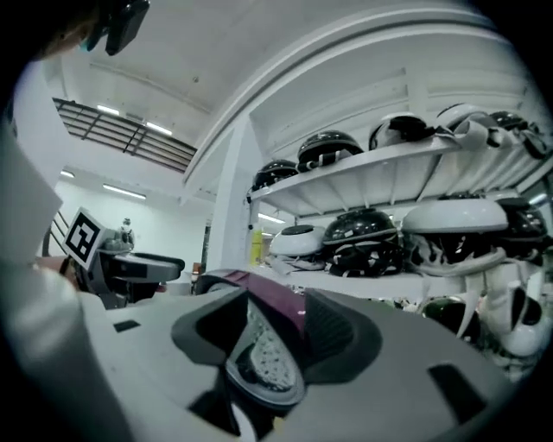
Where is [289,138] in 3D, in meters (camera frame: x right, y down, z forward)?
(0.154, -1.060, 1.463)

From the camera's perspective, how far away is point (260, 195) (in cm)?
70.8

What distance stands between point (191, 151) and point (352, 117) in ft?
11.538

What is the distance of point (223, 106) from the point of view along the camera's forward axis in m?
3.014

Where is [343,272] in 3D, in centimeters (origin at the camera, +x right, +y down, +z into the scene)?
(21.5, 16.0, 38.0)

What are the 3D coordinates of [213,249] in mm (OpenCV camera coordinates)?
(-384, 165, 742)

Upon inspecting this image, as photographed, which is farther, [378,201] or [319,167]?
[378,201]

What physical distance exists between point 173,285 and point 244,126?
429.4cm

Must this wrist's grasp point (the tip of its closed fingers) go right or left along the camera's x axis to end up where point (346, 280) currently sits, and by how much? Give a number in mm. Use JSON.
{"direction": "right", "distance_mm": 222}

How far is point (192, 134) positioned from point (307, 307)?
680.3cm

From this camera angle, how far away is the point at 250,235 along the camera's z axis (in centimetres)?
74.7

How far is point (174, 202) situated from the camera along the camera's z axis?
333.2cm

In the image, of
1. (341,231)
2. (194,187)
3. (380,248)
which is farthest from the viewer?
(194,187)

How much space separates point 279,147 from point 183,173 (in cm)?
248.7

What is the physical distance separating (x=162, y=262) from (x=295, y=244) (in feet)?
1.543

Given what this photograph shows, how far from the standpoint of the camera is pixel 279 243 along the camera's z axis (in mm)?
591

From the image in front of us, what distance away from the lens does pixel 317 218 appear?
1.090m

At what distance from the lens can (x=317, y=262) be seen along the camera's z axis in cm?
54.0

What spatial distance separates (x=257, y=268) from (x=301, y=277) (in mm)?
245

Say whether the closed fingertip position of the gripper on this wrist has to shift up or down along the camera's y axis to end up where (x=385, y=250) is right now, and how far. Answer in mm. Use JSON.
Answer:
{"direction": "down", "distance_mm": 32}

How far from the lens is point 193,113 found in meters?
3.528

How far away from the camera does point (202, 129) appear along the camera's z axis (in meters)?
4.153

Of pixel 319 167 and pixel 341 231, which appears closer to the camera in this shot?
pixel 341 231

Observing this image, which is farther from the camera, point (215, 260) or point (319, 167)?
point (215, 260)

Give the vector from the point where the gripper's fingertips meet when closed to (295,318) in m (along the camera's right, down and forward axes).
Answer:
(0.024, 0.029, -0.009)

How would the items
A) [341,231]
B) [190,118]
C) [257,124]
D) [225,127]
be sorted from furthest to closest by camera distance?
[190,118] → [225,127] → [257,124] → [341,231]

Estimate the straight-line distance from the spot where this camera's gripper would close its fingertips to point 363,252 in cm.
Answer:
33.6
